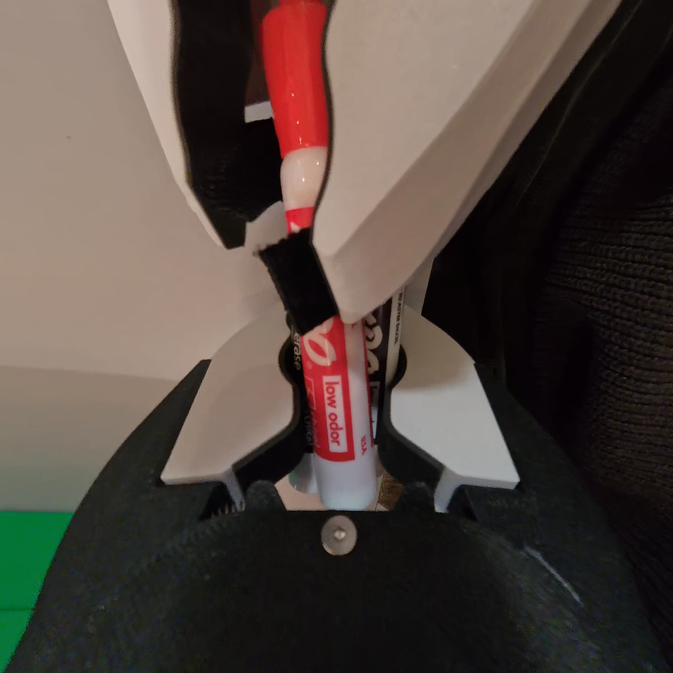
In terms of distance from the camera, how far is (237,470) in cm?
6.5

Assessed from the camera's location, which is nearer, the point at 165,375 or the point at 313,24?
the point at 313,24

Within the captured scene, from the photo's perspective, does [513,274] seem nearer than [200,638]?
No

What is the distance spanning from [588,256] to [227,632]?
0.207 m

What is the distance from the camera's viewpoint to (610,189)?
15.6 cm

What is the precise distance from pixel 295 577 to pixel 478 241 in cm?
22.3

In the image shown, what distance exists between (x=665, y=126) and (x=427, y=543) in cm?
22.5

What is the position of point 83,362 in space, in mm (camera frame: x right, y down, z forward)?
(-122, 12, 150)

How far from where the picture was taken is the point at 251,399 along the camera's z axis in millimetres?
81

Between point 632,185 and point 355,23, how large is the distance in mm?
193

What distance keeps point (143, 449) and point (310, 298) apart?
0.051m

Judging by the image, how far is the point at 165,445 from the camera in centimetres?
7.0

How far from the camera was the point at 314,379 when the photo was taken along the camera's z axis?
0.255 feet

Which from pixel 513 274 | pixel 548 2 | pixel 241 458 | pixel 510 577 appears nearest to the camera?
pixel 548 2

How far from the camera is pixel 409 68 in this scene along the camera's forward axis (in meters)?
0.032

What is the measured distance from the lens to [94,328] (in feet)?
0.475

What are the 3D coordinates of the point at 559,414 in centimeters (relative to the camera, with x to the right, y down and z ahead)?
(14.8, 5.1, 19.7)

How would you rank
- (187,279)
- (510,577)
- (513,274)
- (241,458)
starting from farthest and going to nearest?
(513,274) → (187,279) → (241,458) → (510,577)

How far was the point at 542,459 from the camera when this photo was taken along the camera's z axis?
0.216ft

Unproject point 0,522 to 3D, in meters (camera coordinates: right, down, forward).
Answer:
(-0.177, 0.098, 0.166)

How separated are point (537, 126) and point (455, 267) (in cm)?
9.3

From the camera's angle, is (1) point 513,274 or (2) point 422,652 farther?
(1) point 513,274

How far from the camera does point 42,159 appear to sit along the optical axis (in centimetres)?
12.1
